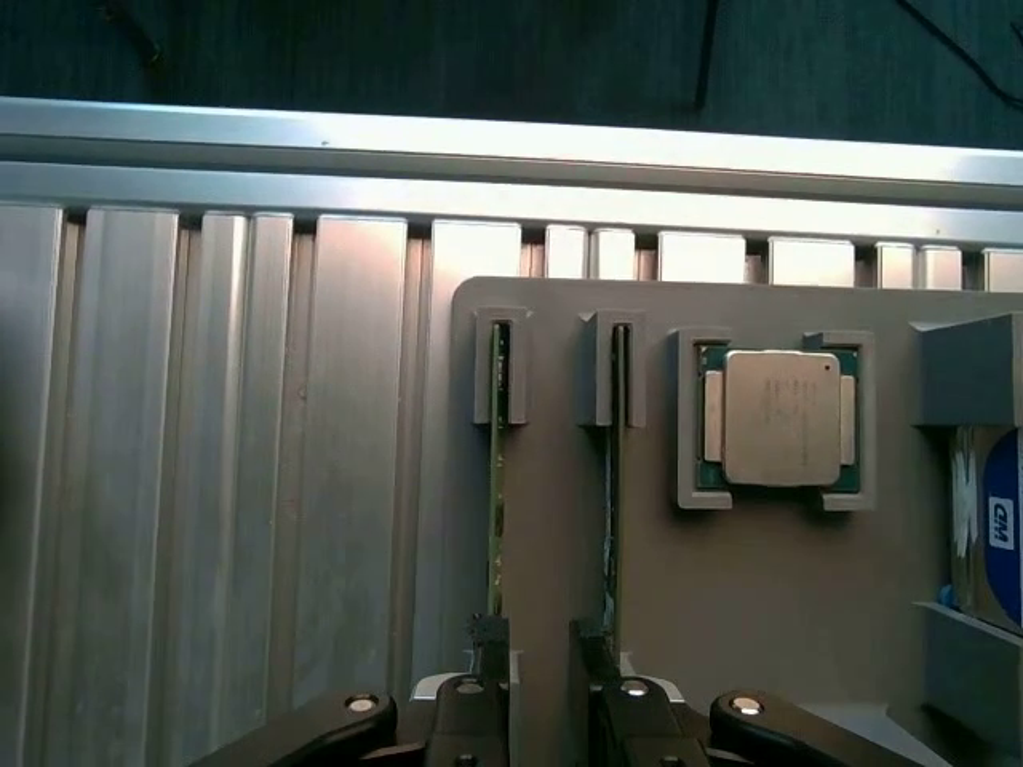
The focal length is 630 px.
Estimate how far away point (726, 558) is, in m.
0.21
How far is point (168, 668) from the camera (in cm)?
21.0
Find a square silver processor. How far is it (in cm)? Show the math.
Position in the image: (784, 395)
Opposite edges: (780, 486), (783, 352)
Size in the image = sqrt((783 - 780)^2 + (486 - 352)^2) = 134 px
Actual size: about 4.2 cm
Depth = focal length * actual size / size in the image = 630 * 4.2 / 134 = 19.7 cm
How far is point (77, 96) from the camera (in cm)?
105.1
